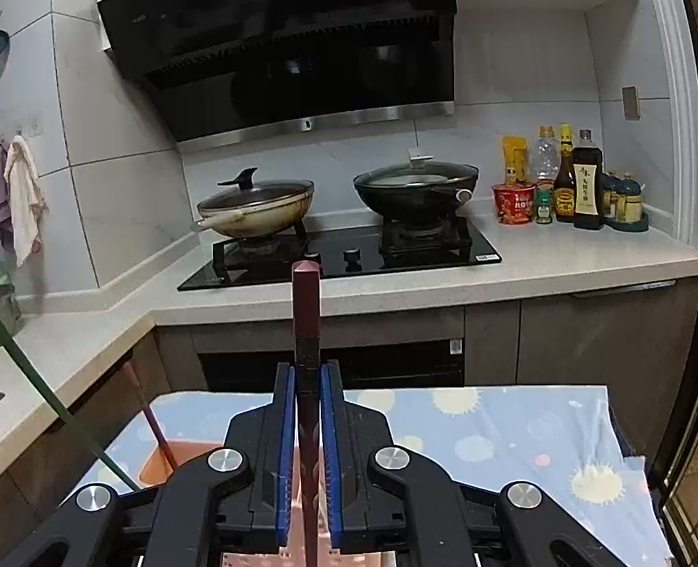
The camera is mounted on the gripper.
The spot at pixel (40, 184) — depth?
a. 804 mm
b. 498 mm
a
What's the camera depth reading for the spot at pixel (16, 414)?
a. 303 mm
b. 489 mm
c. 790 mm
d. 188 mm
b
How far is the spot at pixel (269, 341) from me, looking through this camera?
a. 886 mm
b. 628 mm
a
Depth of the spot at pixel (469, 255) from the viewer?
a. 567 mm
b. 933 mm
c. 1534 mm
b
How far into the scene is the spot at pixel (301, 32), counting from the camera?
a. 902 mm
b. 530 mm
a
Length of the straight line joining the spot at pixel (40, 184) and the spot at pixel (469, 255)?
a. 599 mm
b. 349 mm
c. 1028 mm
c
